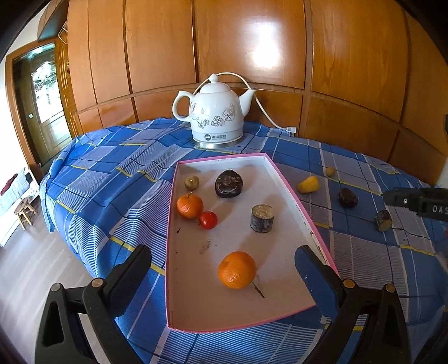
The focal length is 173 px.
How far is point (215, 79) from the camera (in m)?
0.377
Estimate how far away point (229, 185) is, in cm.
27.8
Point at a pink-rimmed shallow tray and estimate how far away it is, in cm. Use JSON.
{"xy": [305, 221], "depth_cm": 21.9}
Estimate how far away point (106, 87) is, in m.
0.655
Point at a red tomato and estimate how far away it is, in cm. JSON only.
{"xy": [208, 219], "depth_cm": 23.0}
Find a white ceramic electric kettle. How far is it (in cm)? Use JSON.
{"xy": [214, 117], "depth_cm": 39.3}
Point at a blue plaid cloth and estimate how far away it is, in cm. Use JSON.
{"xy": [107, 179], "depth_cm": 34.0}
